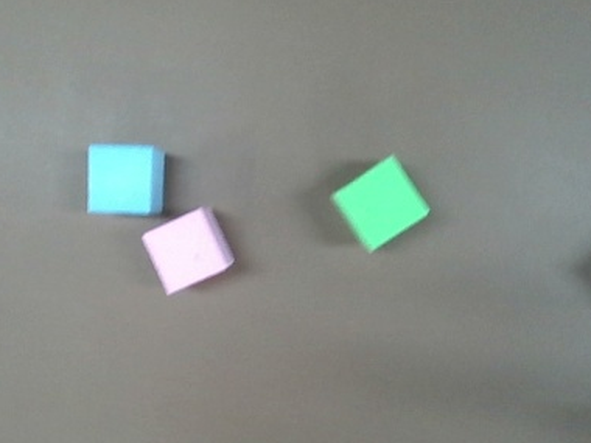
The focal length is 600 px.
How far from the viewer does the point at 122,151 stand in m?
0.546

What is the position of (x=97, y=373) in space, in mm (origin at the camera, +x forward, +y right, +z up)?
(611, -211, -162)

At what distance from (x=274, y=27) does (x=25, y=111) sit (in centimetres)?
26.5

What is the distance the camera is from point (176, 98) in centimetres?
60.4

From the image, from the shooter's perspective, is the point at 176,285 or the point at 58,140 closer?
the point at 176,285

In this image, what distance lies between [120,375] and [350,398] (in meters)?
0.242

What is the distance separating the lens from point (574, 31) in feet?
1.996

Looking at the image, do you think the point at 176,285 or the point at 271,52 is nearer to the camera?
the point at 176,285

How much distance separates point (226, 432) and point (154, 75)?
37.5cm

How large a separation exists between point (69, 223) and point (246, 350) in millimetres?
227

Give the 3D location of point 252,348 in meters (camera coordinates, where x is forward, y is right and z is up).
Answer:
(0.613, -0.044, -0.132)

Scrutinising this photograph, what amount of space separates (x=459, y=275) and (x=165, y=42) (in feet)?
1.215

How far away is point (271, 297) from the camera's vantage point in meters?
0.612

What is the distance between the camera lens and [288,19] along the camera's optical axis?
0.603 m

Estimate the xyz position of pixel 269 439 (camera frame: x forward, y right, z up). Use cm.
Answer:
(61.7, -2.7, -22.8)

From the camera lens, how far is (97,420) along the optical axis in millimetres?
613

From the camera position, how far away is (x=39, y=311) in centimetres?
60.8

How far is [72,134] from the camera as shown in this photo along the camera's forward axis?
1.979ft

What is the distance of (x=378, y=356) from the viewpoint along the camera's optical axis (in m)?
0.615

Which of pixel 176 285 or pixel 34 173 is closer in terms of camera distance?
pixel 176 285

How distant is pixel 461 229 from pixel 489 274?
0.172 ft
